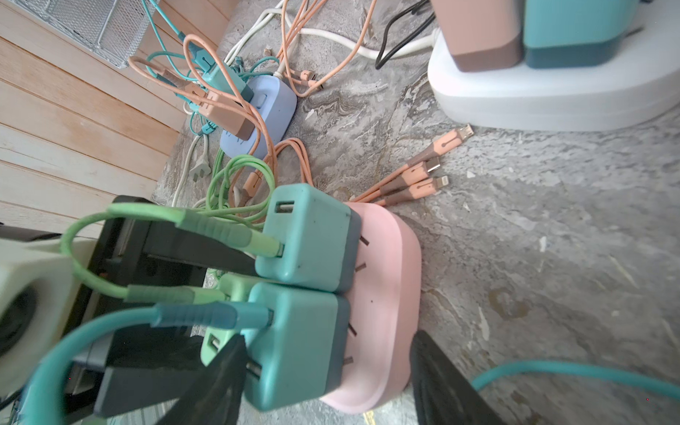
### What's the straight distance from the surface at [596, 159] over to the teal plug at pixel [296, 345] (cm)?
I get 14.4 centimeters.

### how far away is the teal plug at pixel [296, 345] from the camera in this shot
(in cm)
I'd estimate 9.4 centimeters.

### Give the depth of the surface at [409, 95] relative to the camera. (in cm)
I'd estimate 18.2 centimeters.

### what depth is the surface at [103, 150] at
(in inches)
The depth is 21.1 inches.

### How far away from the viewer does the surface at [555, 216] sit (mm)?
Around 116 millimeters.

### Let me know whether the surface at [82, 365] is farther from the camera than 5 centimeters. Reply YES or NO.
YES

